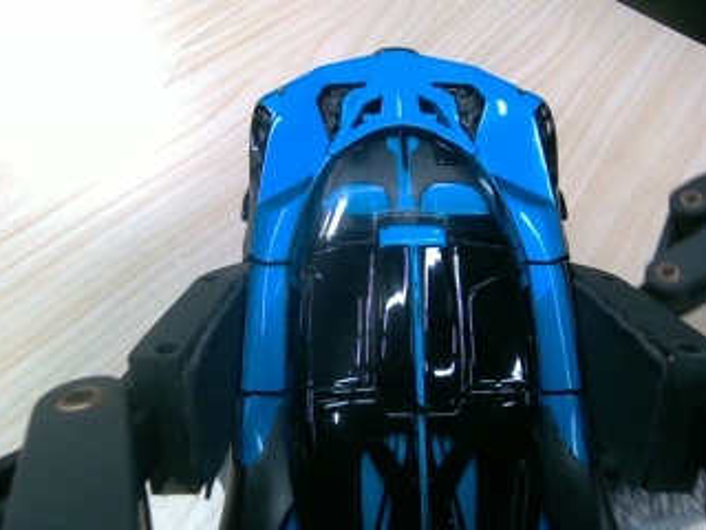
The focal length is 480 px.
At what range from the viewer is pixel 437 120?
97mm

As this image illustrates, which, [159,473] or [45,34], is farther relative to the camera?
[45,34]

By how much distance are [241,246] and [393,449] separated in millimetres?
159

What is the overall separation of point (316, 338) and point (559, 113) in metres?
0.276

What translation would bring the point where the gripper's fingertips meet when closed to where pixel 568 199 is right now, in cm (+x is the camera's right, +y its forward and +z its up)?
(10.8, 14.9, 4.3)

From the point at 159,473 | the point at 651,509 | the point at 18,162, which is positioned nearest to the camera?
the point at 159,473

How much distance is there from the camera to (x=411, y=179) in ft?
0.298

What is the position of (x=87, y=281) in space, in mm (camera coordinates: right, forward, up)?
(-113, 204, -7)

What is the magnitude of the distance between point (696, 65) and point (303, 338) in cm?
40.6

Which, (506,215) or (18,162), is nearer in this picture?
(506,215)

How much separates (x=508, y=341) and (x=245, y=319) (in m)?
0.047

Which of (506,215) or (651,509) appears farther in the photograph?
(651,509)

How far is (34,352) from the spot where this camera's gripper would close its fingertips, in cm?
15.5

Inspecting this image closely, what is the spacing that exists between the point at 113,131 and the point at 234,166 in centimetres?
6.6

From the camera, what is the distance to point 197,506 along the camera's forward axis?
6.57 inches

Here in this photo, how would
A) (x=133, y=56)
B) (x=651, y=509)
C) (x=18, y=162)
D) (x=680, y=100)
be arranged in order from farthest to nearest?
(x=680, y=100), (x=133, y=56), (x=18, y=162), (x=651, y=509)

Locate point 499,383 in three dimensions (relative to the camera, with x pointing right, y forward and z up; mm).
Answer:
(25, 81, -20)

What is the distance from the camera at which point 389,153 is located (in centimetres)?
9.3

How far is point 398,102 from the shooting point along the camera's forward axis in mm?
98

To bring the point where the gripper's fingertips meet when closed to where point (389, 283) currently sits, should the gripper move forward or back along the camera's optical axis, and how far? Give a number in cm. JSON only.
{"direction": "back", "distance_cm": 2.8}

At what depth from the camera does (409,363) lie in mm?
82

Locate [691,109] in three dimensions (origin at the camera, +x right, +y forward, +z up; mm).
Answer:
(230, 320, 106)

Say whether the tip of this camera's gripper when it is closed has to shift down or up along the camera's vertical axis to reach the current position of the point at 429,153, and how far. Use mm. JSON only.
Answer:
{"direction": "up", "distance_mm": 29}

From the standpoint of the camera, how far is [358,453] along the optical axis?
8.0cm

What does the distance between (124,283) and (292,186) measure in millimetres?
145

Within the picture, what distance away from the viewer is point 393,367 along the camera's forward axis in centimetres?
8.2

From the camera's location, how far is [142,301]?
202 mm
